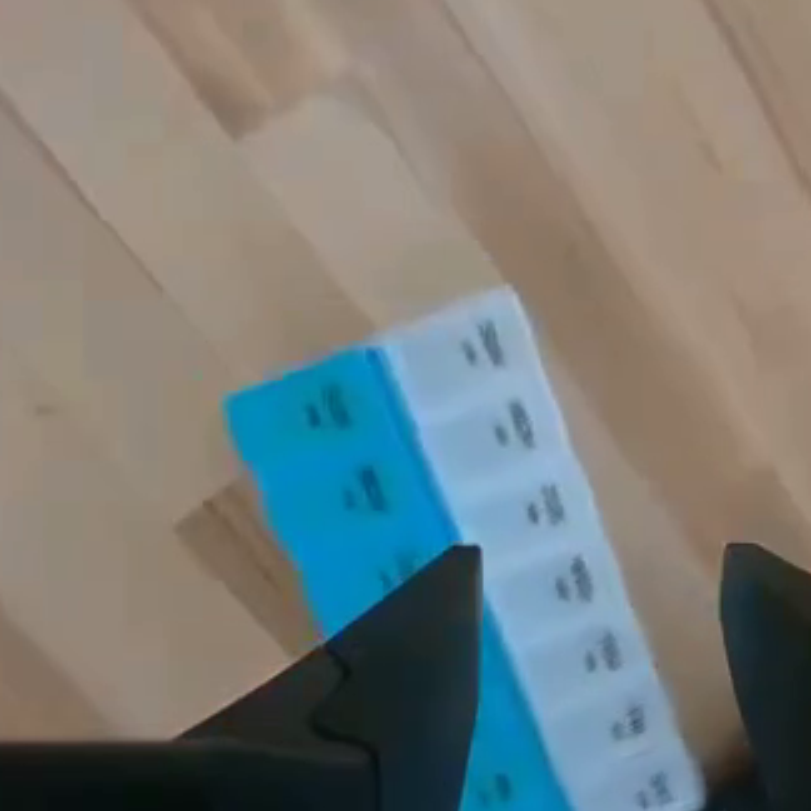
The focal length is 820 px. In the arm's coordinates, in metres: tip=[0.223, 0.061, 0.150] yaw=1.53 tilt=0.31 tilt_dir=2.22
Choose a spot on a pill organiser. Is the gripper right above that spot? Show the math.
Pill organiser: at (404, 444)
Going straight down, the gripper lands at: (451, 422)
Offset right in the picture ≈ -0.014 m
Offset up in the picture ≈ -0.007 m
Picture right, in the arm's axes = (cos(yaw), sin(yaw)) = (cos(1.53), sin(1.53)) = (0.041, 0.999)
Picture up, in the arm's axes = (-sin(yaw), cos(yaw)) = (-0.999, 0.041)
Move = offset right × picture right + offset up × picture up = -0.014 × (0.041, 0.999) + (-0.007) × (-0.999, 0.041) = (0.006, -0.014) m
Target = tip + move = (0.223, 0.061) + (0.006, -0.014) = (0.229, 0.047) m
Length of the move = √(0.006² + (-0.014)²) = 0.015 m
Lined up (within 0.02 m)? 0.015 < 0.02, so yes
